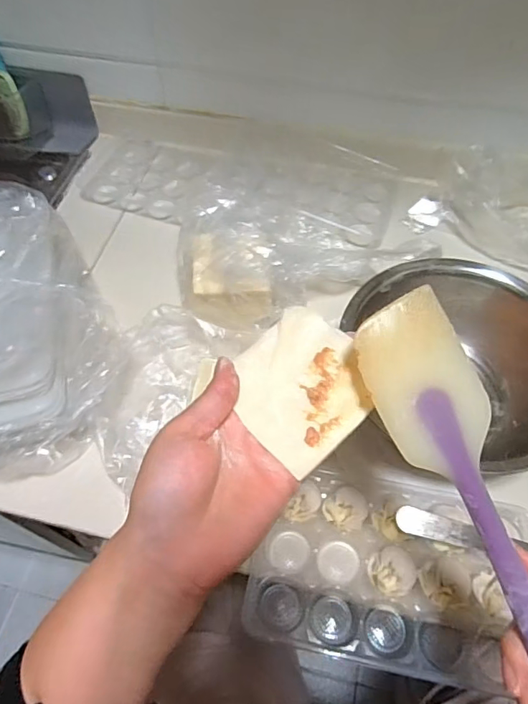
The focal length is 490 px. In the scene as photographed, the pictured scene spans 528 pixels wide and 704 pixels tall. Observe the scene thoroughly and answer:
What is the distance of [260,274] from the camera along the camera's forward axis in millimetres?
476

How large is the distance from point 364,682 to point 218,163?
101.1cm

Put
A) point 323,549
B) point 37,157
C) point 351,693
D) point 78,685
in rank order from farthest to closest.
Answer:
point 351,693 → point 37,157 → point 323,549 → point 78,685

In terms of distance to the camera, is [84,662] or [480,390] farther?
[480,390]

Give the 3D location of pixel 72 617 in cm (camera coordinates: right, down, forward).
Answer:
(-8.9, 12.4, 23.0)

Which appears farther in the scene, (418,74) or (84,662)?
(418,74)

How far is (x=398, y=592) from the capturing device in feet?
1.28

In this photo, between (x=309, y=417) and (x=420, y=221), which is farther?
(x=420, y=221)

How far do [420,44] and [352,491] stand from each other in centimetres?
57.3

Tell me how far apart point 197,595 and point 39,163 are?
2.176ft

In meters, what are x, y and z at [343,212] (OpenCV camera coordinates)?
(0.105, -0.183, 0.643)

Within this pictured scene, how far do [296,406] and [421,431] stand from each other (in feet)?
0.22

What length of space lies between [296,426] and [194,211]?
12.69 inches

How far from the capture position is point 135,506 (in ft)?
0.77

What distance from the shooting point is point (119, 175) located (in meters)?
0.68

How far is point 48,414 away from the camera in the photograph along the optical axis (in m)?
0.43

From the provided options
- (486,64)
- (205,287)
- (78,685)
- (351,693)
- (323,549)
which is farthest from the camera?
(351,693)

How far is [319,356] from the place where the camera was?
28.1cm

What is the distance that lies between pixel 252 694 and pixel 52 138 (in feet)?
2.43

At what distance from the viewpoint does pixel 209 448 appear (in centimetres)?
24.5

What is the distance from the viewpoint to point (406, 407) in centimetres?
24.8

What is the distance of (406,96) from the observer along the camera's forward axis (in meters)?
0.67

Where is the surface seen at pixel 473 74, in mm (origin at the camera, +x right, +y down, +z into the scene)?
(265, -351, 620)
